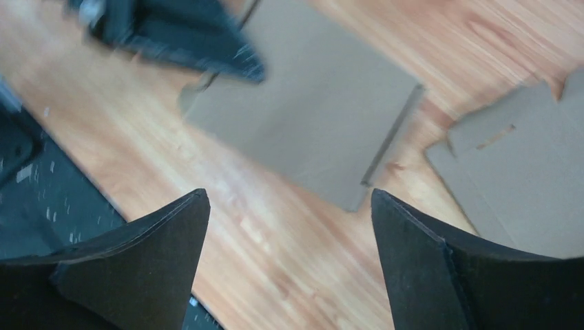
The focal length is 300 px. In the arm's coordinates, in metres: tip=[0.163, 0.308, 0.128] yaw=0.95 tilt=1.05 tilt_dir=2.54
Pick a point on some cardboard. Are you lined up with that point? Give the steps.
Cardboard: at (313, 123)
Spot straight below the gripper: (289, 205)
Error right in the image ≈ 0.020 m
Error up in the image ≈ 0.054 m
Image right, in the arm's axes = (cos(yaw), sin(yaw)) = (cos(0.95), sin(0.95)) = (0.582, 0.813)
Image up, in the arm's axes = (-sin(yaw), cos(yaw)) = (-0.813, 0.582)
Move = error right * image right + error up * image up = 0.020 * (0.582, 0.813) + 0.054 * (-0.813, 0.582) = (-0.032, 0.048) m
Target = tip + move = (0.163, 0.308) + (-0.032, 0.048) = (0.131, 0.356) m
Distance to move = sqrt((-0.032)^2 + 0.048^2) = 0.058 m
Lined up (within 0.02 m)? 0.058 >= 0.02, so no
